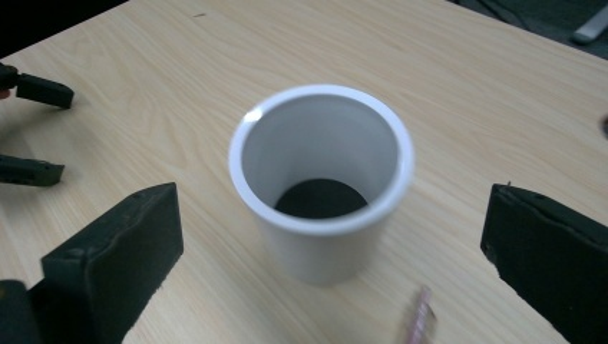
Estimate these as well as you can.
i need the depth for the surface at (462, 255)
20.9 cm

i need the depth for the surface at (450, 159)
25.1 cm

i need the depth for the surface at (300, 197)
23.0 cm

